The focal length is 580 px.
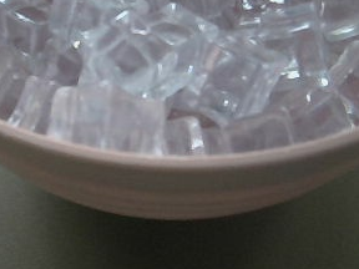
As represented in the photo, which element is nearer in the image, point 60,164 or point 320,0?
point 60,164

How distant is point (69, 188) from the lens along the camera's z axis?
15.4 centimetres

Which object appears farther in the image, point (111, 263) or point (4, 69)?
point (111, 263)

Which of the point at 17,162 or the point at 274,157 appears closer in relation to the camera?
the point at 274,157

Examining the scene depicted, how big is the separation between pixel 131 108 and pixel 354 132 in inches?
2.10

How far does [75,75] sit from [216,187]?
0.246 ft

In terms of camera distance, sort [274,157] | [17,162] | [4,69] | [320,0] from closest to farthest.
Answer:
[274,157], [17,162], [4,69], [320,0]

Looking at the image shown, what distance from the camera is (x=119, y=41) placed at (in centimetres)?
18.4

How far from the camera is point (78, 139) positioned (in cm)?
14.4

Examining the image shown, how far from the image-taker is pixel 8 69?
176 millimetres

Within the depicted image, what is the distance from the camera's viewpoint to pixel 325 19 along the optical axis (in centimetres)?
20.0

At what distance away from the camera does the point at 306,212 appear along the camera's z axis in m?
0.232

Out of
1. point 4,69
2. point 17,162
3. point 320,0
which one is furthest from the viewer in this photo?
point 320,0

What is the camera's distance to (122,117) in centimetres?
15.0

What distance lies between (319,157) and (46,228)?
0.122m

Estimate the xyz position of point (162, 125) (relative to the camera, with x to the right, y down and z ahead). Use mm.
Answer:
(-4, -2, 153)

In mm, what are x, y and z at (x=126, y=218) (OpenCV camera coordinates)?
(-20, 32, 224)

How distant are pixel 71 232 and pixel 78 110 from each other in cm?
8.8

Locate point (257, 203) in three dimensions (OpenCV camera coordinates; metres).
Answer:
(0.021, 0.018, 0.162)

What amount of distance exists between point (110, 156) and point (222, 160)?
0.024 metres

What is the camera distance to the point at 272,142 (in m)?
0.163

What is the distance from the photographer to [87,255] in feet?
0.708

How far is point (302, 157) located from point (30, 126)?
0.071 m
